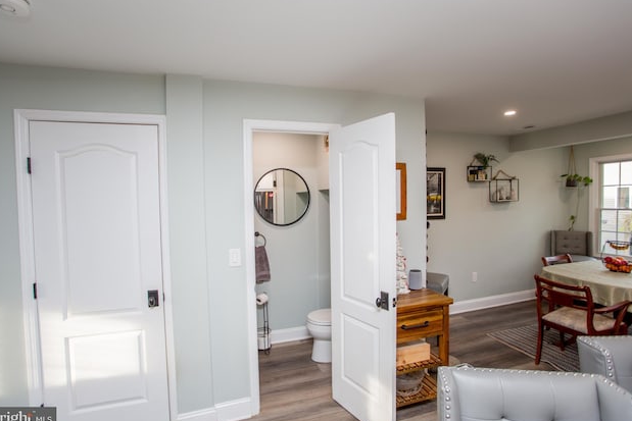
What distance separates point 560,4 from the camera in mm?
1506

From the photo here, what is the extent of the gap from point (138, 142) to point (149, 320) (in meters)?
1.22

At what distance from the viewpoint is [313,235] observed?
392 centimetres

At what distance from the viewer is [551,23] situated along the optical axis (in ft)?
5.52

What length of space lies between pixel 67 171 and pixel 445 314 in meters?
2.82

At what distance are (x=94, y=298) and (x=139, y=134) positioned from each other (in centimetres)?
113

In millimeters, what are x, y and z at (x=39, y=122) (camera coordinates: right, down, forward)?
(-1723, -546, 2075)

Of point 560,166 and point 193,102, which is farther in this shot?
point 560,166

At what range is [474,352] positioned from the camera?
3.47 meters

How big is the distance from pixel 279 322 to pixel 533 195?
4330 mm

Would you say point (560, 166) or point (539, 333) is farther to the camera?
point (560, 166)

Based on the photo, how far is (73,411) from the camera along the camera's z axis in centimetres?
217

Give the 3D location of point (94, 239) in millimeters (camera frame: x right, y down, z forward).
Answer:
(-1454, 188, 2185)

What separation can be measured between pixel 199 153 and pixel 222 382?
65.9 inches

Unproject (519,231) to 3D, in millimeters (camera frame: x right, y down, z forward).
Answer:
(3110, 330, 5168)

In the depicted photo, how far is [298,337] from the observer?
3848mm

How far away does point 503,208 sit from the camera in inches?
198

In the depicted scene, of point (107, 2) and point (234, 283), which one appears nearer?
point (107, 2)

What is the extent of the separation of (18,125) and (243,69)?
55.4 inches

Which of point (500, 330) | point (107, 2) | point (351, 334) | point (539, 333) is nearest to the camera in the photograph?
point (107, 2)

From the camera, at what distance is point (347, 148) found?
2396mm

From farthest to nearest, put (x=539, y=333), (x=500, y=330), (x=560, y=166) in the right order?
(x=560, y=166) > (x=500, y=330) > (x=539, y=333)

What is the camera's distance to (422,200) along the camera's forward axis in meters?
3.01
